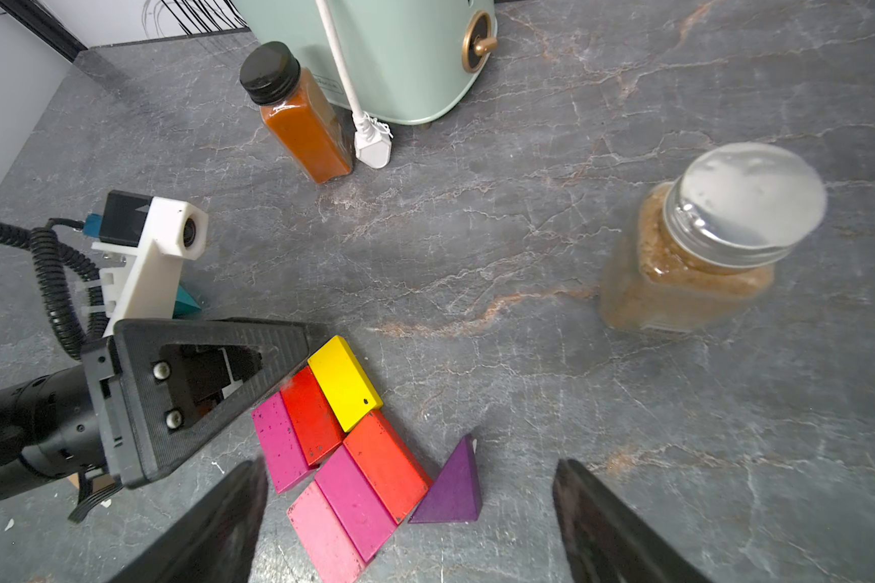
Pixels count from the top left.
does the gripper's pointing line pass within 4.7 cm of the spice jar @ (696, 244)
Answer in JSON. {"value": false}
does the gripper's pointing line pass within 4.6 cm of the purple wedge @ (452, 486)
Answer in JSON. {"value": false}
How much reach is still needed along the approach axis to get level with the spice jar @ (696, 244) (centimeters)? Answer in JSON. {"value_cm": 5.9}
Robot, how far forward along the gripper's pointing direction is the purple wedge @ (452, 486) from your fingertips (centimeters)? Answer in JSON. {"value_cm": 6.5}
